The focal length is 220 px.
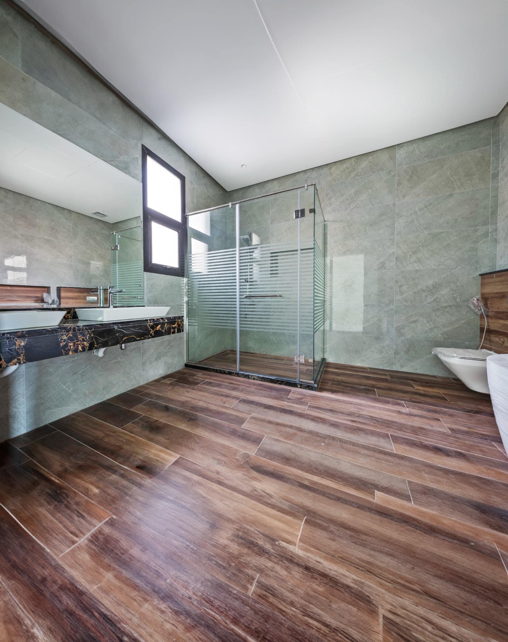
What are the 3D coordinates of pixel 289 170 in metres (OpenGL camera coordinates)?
(0.46, 1.98, -2.94)

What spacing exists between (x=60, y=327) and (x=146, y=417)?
0.85 m

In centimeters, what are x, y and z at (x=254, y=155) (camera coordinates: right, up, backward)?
(0, 193, -260)

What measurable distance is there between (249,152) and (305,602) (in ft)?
10.9

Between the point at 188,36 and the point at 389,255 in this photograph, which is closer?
the point at 188,36

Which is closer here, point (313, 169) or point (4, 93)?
point (4, 93)

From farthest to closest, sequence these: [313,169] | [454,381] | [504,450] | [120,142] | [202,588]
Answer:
[313,169] → [454,381] → [120,142] → [504,450] → [202,588]

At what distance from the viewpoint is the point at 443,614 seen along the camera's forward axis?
591 millimetres

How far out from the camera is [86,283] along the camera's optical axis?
163cm

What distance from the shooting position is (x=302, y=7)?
132cm

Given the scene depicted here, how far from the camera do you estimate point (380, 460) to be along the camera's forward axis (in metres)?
1.16

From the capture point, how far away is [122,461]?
1158 mm

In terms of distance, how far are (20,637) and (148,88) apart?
9.62ft

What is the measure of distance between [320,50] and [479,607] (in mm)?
2793

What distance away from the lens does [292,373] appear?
2293 mm

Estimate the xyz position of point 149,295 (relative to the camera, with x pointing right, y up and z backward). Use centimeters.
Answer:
(-102, 25, -217)

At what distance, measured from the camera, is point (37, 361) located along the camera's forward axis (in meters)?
1.40

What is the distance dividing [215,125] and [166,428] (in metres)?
2.70

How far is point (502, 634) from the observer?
557mm

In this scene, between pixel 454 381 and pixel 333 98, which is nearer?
pixel 333 98

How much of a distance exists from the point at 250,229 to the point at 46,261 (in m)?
2.02

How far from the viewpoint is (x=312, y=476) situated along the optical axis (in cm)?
106

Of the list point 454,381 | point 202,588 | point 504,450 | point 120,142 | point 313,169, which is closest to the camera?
point 202,588
